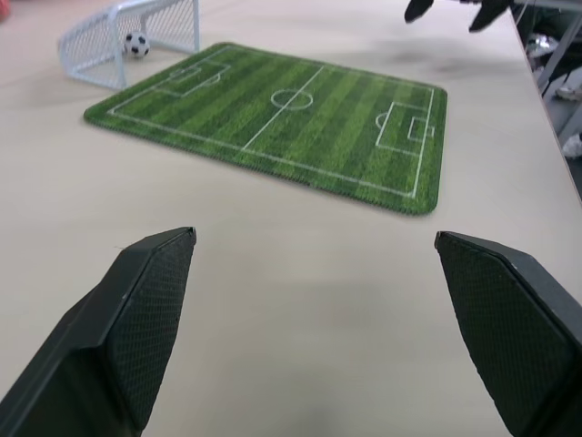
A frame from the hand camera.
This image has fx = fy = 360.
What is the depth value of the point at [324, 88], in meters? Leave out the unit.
0.300
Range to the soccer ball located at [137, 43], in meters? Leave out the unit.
0.320
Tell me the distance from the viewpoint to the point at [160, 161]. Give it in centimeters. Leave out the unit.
21.1
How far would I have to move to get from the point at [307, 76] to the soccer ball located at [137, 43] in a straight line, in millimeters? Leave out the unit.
156
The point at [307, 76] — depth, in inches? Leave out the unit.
12.5
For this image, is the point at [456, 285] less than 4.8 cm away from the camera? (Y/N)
N
